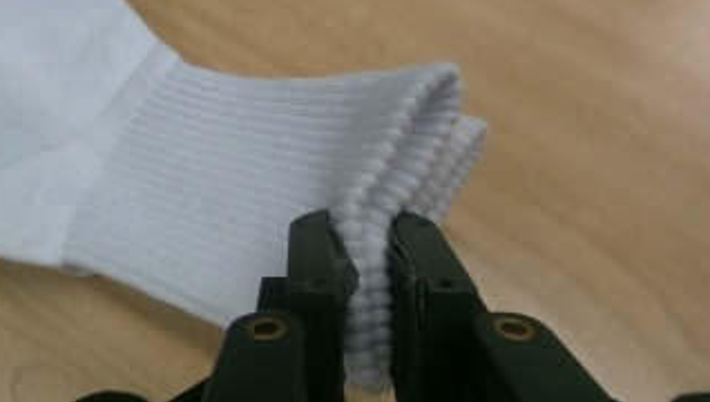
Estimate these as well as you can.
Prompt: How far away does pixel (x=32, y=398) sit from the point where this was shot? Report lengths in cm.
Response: about 13.1 centimetres

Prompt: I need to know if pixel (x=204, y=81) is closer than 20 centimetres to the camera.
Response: yes

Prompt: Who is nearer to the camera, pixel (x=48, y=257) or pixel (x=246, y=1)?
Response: pixel (x=48, y=257)

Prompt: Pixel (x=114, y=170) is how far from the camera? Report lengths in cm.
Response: about 15.1 centimetres

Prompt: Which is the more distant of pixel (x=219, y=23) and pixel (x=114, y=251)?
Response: pixel (x=219, y=23)

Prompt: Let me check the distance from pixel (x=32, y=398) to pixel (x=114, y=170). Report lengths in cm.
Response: about 7.2 centimetres

